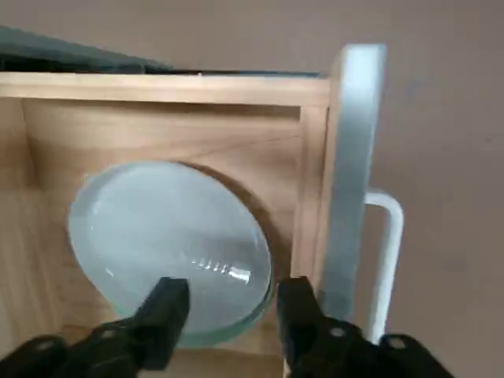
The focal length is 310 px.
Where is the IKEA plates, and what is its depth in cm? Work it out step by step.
Position in the image: (169, 240)
Endpoints: (108, 168), (239, 333)
Apparent span = sqrt((239 - 108)^2 + (333 - 168)^2) = 211 px
Real span ≈ 18.9 cm
Depth = focal length * real span / apparent span = 310 * 18.9 / 211 = 27.8 cm
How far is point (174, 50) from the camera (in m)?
0.422
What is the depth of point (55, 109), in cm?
28.1
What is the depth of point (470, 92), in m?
0.376
